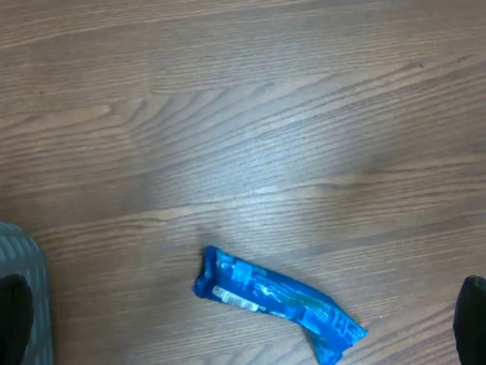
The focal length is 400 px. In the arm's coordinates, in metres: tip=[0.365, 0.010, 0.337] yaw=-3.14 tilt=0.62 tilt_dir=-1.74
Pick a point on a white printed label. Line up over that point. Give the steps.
White printed label: pixel (229, 297)
Spot straight below the gripper: (198, 234)
Error right in the image ≈ 0.032 m
Error up in the image ≈ -0.060 m
Image right, in the arm's axes = (cos(yaw), sin(yaw)) = (cos(-3.14), sin(-3.14)) = (-1.000, -0.002)
Image up, in the arm's axes = (-sin(yaw), cos(yaw)) = (0.002, -1.000)
Move = error right * image right + error up * image up = 0.032 * (-1.000, -0.002) + (-0.060) * (0.002, -1.000) = (-0.032, 0.060) m
New position = tip + move = (0.365, 0.010) + (-0.032, 0.060) = (0.333, 0.070) m
Distance to move = sqrt((-0.032)^2 + 0.060^2) = 0.068 m
Lined up already (within 0.02 m)? 0.068 >= 0.02, so no
